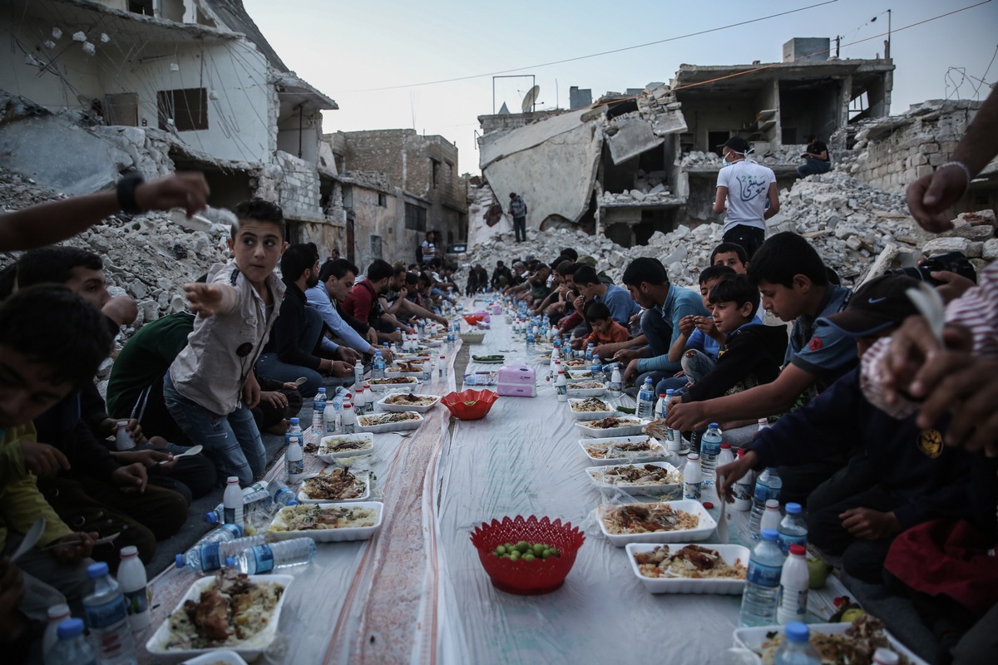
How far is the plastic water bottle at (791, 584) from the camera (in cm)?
191.9
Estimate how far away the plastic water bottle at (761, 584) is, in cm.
195.4
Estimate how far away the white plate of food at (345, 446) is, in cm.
377.5
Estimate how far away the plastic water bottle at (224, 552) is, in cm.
239.8
